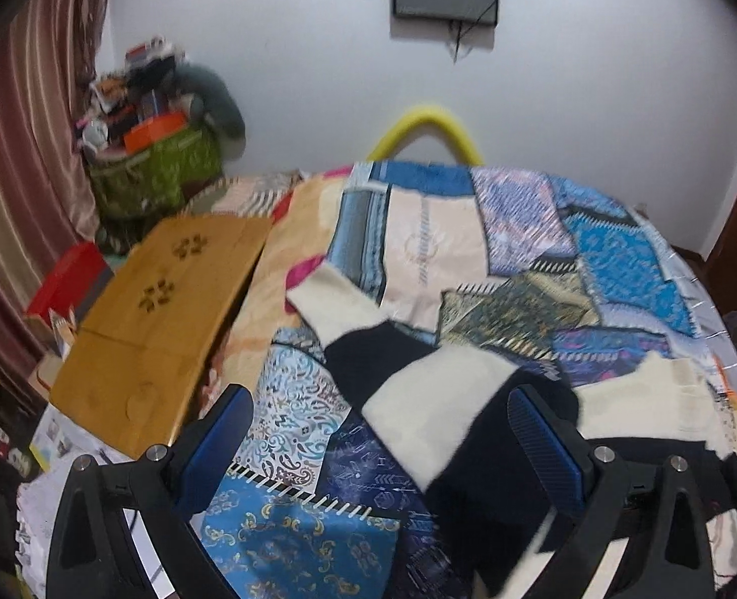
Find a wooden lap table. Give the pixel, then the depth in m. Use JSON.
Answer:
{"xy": [157, 323], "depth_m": 0.416}

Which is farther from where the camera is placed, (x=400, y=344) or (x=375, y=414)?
(x=400, y=344)

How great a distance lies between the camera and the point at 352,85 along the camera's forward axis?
1.070m

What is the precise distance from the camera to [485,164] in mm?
1251

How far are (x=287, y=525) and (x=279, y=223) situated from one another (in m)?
0.485

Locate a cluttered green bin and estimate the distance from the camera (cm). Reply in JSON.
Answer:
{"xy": [152, 172], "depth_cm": 93.4}

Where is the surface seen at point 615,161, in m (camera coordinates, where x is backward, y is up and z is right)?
(-1.066, 0.696, 1.232)

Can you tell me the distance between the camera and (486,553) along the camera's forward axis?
13.9 cm

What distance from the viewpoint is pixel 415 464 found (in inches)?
8.39

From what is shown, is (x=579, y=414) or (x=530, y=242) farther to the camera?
(x=530, y=242)

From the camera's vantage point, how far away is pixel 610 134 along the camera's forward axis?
0.978 m

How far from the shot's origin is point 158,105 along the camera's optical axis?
0.844 metres

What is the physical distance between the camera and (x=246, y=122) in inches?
47.62

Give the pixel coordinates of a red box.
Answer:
[72,283]

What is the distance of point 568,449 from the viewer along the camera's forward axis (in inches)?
2.67

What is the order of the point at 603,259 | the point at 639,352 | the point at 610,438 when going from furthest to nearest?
the point at 603,259 > the point at 639,352 > the point at 610,438

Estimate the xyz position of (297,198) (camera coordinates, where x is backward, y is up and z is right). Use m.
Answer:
(-0.571, 0.197, -0.139)

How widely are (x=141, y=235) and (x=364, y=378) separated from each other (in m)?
1.478

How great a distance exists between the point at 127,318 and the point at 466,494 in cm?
55.4

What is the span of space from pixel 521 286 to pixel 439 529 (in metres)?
0.337
